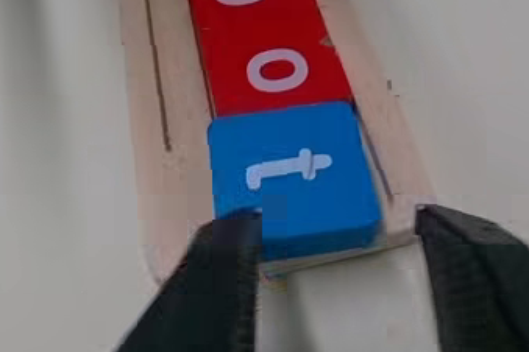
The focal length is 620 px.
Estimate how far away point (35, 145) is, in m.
0.16
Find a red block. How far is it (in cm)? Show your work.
Pixel: (267, 52)
Endpoints: (200, 44), (320, 16)
Apparent size = sqrt((320 - 200)**2 + (44 - 16)**2) = 123 px
Actual size ~ 2.9 cm
Distance from the camera = focal length * actual size / apparent size = 620 * 2.9 / 123 = 14.6 cm
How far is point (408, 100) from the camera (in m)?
0.16
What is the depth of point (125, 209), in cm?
14.5
